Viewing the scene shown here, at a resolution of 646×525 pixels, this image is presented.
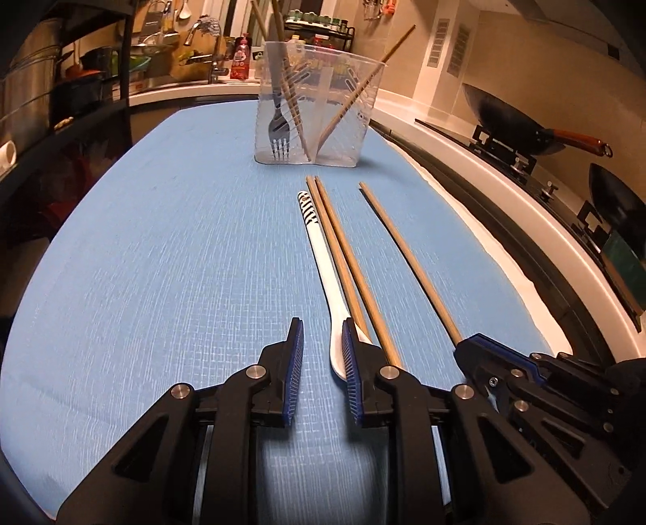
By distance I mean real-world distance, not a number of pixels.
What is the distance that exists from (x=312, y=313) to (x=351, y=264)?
5.1 centimetres

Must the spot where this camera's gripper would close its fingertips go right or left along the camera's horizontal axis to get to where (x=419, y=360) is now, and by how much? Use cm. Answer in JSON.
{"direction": "right", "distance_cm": 5.6}

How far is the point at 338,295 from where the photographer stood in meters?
0.150

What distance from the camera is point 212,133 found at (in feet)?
1.165

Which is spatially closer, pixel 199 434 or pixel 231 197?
pixel 199 434

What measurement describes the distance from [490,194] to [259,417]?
40.9 centimetres

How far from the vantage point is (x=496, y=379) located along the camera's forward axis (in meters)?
0.094

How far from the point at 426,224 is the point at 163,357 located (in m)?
0.252

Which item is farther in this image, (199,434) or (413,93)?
(413,93)

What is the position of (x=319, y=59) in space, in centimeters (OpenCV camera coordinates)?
(-0.4, -22.6, 20.9)

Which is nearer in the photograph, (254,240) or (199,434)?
(199,434)

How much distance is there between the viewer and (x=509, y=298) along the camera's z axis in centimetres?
18.3

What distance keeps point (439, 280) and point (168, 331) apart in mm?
191

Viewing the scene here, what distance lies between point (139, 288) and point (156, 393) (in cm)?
7.1

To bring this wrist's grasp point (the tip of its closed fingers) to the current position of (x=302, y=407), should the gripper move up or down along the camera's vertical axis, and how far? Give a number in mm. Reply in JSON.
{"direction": "down", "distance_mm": 32}

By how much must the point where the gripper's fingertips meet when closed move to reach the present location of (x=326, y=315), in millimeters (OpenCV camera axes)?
(2, -4, 11)

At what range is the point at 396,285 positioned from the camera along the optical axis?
6.71 inches

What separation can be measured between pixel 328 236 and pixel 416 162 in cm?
33.7

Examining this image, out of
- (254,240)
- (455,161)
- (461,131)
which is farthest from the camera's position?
(461,131)

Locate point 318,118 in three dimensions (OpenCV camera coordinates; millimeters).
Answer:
(-6, -174, 265)

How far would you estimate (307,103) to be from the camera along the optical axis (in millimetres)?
248

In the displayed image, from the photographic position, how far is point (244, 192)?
0.741ft

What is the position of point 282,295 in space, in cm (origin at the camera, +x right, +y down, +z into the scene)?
(-2.4, 2.0, 14.6)

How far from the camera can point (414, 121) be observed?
56.1cm

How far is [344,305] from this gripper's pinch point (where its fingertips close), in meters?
0.022

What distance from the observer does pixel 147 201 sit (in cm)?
19.1

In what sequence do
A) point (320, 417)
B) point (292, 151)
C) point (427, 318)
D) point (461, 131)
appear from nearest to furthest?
1. point (320, 417)
2. point (427, 318)
3. point (292, 151)
4. point (461, 131)
